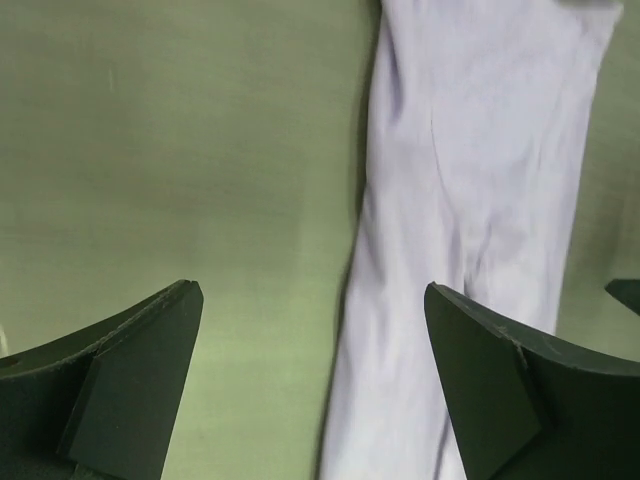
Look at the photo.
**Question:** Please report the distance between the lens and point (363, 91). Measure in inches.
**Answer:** 11 inches

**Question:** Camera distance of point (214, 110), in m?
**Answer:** 0.23 meters

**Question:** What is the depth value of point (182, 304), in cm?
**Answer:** 13 centimeters

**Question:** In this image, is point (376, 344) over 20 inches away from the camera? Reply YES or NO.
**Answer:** NO

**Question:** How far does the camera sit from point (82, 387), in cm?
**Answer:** 7 centimeters

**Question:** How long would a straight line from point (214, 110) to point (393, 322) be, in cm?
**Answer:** 19 centimeters

